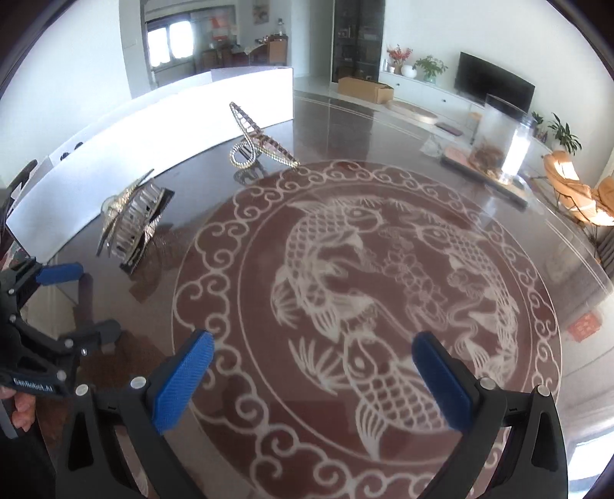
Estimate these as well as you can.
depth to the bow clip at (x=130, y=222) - 15.8 cm.
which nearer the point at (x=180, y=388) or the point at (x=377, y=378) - The point at (x=180, y=388).
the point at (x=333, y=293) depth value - 15.9 cm.
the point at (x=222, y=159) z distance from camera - 27.6 cm.
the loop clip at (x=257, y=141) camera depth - 22.6 cm.
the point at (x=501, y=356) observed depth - 12.4 cm.
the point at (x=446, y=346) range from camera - 13.3 cm.
